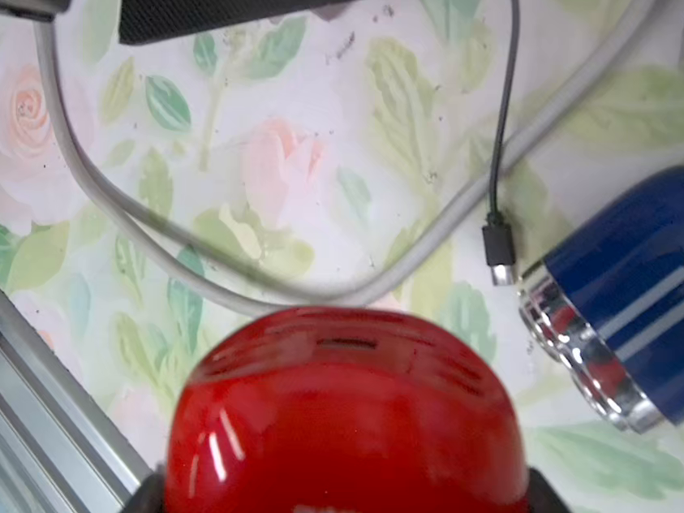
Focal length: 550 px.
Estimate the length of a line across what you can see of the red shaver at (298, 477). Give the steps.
True span ~ 5.2 cm
Opposite edges: (166, 477), (528, 477)
Apparent span = 528 - 166 = 362 px
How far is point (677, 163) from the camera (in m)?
0.175
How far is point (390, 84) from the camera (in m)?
0.218
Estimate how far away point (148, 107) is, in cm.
27.6
